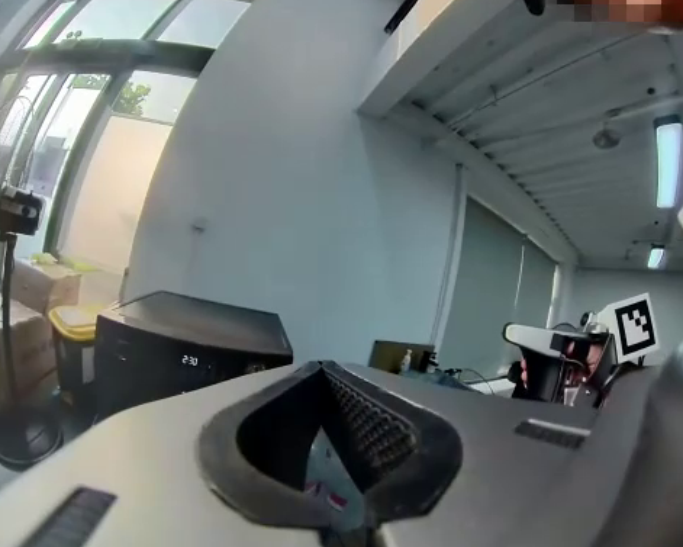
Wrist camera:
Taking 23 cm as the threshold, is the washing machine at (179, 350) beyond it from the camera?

Yes

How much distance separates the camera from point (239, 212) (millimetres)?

Approximately 1181 mm

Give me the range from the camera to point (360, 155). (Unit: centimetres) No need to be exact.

Approximately 147 cm

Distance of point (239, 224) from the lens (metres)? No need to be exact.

Approximately 1.19 m

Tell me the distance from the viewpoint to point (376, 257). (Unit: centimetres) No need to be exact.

Approximately 158 cm

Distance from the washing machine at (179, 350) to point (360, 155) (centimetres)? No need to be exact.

Approximately 157 cm

